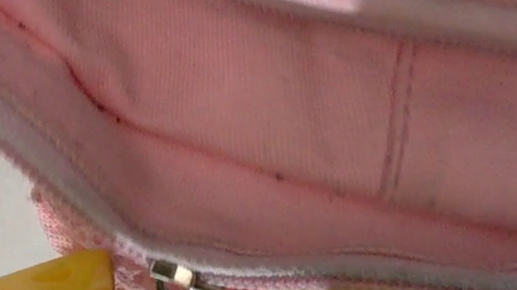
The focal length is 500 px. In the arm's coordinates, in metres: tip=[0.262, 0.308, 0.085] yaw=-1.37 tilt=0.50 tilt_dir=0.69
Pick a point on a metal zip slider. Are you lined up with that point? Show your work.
Metal zip slider: pixel (177, 279)
Going straight down, the gripper lands at: (200, 274)
Gap right in the image ~ 0.000 m
Gap up in the image ~ 0.004 m
Image right, in the arm's axes = (cos(yaw), sin(yaw)) = (cos(-1.37), sin(-1.37)) = (0.199, -0.980)
Image up, in the arm's axes = (-sin(yaw), cos(yaw)) = (0.980, 0.199)
Move = gap right * image right + gap up * image up = 0.000 * (0.199, -0.980) + 0.004 * (0.980, 0.199) = (0.004, 0.001) m
Target = tip + move = (0.262, 0.308) + (0.004, 0.001) = (0.266, 0.309) m
Distance to move = sqrt(0.004**2 + 0.001**2) = 0.004 m
Lined up (within 0.02 m)? 0.004 < 0.02, so yes
